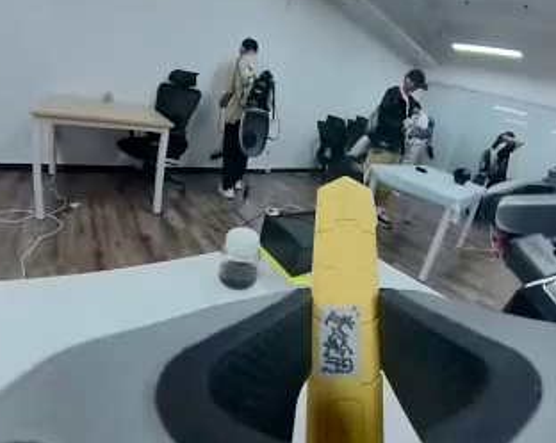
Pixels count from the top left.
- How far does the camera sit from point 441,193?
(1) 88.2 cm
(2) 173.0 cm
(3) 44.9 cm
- 2
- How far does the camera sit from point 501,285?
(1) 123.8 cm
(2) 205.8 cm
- 2
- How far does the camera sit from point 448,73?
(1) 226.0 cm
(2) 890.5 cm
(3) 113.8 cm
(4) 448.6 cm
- 4
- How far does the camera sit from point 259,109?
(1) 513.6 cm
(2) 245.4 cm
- 2
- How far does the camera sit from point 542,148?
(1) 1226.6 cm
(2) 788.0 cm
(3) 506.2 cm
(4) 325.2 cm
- 4
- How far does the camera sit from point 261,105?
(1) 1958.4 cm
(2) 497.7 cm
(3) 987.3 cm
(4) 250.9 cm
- 4
